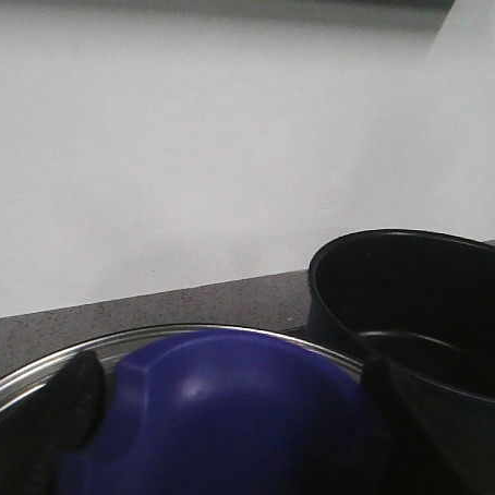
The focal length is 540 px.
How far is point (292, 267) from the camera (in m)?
0.599
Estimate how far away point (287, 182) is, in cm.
54.1
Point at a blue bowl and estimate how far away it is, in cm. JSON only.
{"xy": [229, 425], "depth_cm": 10.1}
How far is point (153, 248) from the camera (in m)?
0.510
